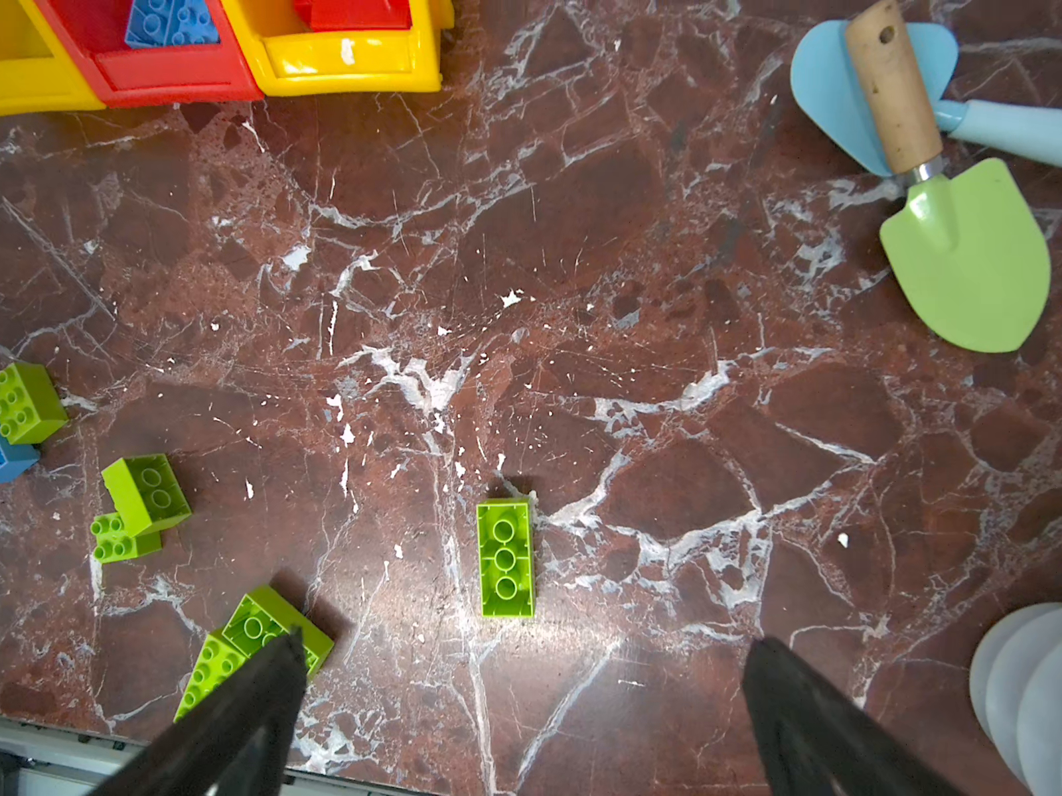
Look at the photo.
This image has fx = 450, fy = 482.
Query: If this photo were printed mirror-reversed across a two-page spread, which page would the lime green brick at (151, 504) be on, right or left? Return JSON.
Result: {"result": "right"}
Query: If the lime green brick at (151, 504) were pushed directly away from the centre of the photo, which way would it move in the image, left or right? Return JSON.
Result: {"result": "left"}
